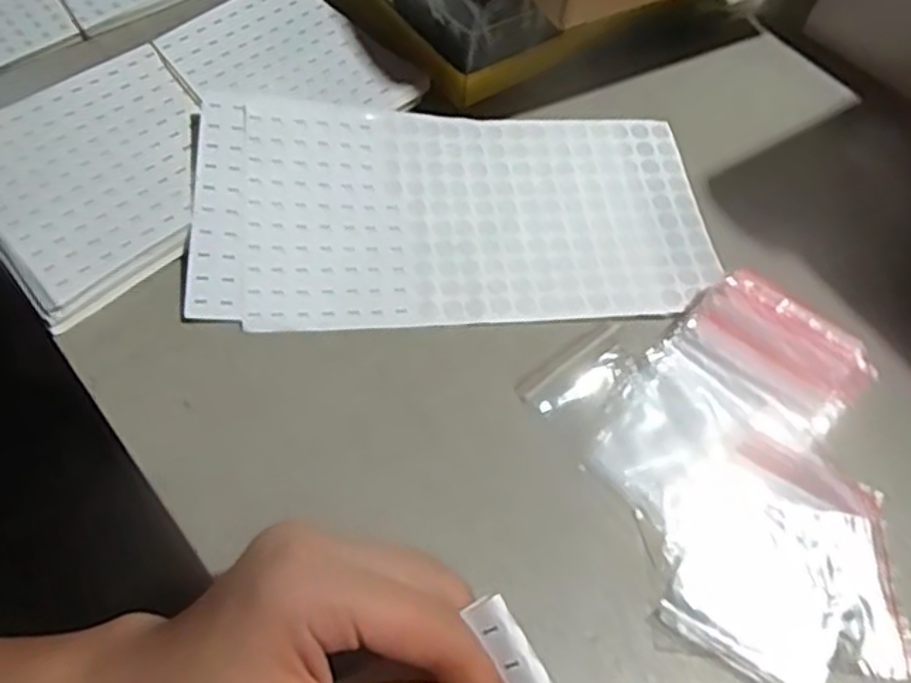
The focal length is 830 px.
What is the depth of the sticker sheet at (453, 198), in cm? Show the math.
Opposite edges: (191, 208), (711, 242)
True size ≈ 25.9 cm
Apparent size = sqrt((711 - 191)^2 + (242 - 208)^2) = 521 px
Distance from the camera = focal length * true size / apparent size = 830 * 25.9 / 521 = 41.3 cm
